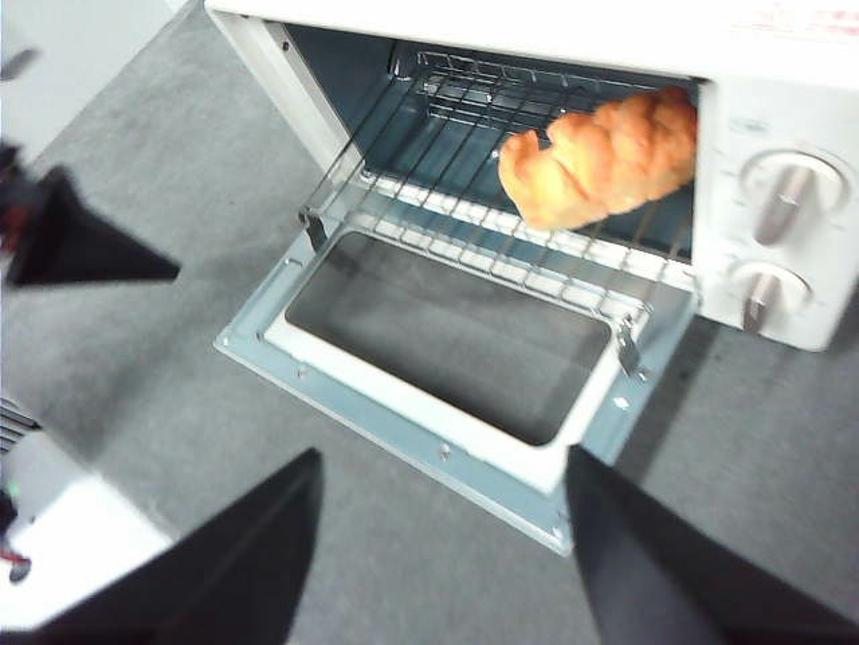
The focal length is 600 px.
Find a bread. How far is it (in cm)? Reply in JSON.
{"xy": [619, 157], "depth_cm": 31.5}
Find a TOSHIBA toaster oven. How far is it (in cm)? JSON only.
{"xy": [481, 343], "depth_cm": 42.4}
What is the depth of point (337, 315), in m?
0.477
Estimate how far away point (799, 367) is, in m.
0.348
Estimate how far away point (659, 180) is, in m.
0.316
